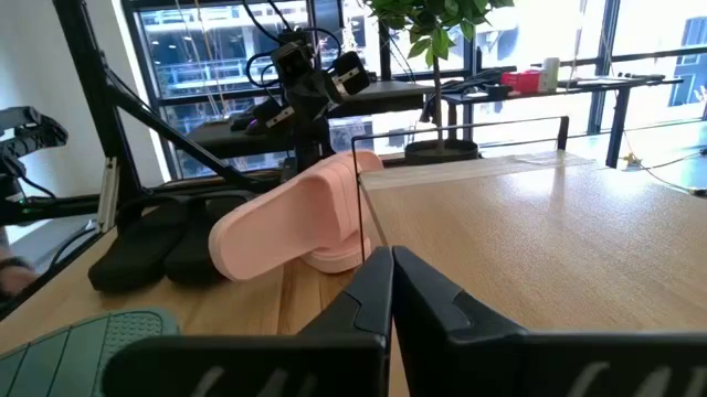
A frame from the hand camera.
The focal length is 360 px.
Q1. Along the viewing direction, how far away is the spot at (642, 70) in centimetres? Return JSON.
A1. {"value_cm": 299.5}

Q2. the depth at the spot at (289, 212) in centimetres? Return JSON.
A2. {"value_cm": 42.3}

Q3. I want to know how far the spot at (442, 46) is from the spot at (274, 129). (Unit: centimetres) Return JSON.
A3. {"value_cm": 28.5}

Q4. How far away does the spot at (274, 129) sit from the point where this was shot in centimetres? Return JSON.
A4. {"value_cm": 58.1}

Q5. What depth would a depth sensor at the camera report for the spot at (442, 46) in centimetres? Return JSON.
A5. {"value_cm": 51.0}

